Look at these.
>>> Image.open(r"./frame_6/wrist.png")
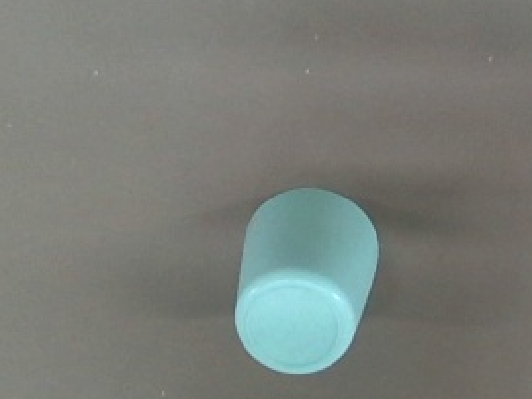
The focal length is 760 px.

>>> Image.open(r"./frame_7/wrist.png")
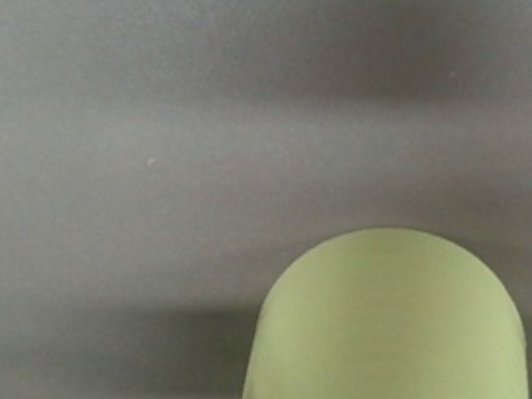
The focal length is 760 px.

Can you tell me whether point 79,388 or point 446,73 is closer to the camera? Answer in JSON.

{"value": "point 446,73"}

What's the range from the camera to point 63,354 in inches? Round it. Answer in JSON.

{"value_in": 9}

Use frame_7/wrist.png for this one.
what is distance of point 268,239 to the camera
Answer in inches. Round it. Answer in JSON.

{"value_in": 8}

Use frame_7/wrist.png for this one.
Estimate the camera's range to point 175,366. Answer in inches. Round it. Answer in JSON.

{"value_in": 9}

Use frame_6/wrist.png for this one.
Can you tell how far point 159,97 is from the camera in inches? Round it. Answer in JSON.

{"value_in": 16}

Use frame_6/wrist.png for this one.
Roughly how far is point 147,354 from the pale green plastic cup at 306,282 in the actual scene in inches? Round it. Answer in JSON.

{"value_in": 6}

